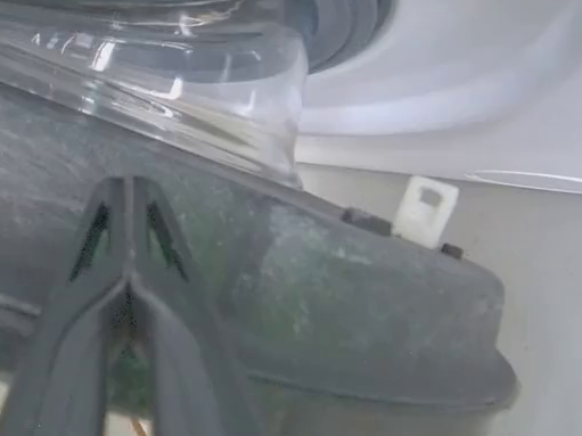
Input: What distance is point (349, 9) from the camera at (inches)? Digits only.
Output: 10.0
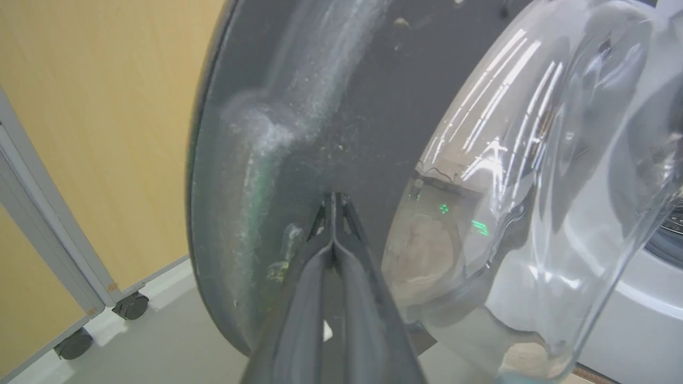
Input: What distance is point (599, 367) from the camera at (inches)? Digits only.
Output: 18.8
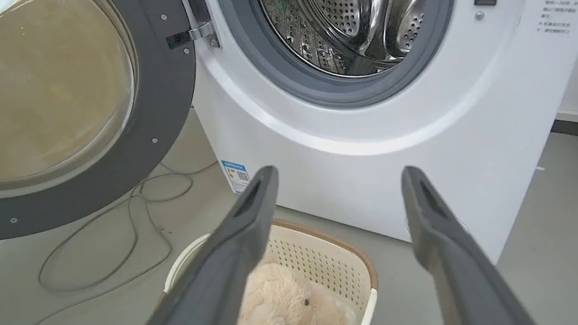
Input: What distance is the door at pixel (163, 91) from the camera at (inches)? Digits only.
Output: 20.1
